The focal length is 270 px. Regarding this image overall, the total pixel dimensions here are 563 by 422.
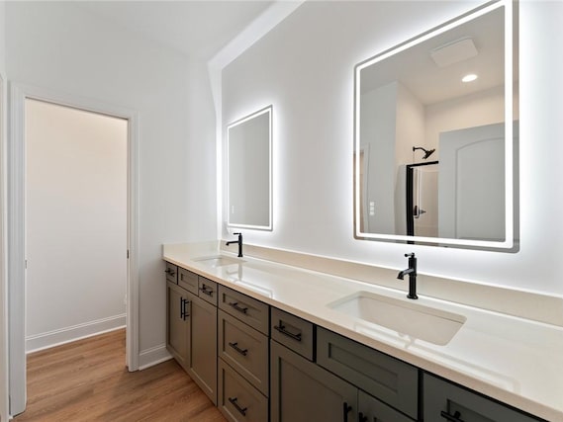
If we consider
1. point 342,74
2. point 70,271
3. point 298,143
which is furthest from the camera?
point 70,271

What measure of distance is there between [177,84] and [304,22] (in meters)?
1.30

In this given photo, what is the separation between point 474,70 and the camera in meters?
1.15

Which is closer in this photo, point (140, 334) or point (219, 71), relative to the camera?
point (140, 334)

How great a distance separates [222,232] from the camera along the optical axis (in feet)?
9.06

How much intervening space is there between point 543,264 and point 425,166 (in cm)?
59

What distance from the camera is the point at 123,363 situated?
2.29m

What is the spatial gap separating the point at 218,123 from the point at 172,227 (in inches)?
45.7

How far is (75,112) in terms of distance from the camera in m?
2.78

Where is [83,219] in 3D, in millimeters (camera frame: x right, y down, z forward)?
(-2061, 93, 2831)

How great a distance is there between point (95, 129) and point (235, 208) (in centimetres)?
180

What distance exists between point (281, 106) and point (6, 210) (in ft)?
6.18

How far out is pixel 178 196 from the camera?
250 centimetres

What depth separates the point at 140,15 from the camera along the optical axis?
209cm

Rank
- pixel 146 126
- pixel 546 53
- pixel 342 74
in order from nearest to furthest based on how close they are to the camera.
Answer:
1. pixel 546 53
2. pixel 342 74
3. pixel 146 126

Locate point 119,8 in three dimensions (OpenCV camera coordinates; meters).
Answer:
(-1.21, -1.51, 2.02)

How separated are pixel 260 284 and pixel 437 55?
1.46 metres

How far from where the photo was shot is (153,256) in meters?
2.35

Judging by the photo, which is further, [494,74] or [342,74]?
[342,74]

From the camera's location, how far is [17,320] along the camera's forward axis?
1758 millimetres

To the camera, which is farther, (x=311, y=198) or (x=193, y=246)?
(x=193, y=246)

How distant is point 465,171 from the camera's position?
1.18 m

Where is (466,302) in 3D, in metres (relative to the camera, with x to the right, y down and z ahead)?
(0.79, 0.39, 1.14)
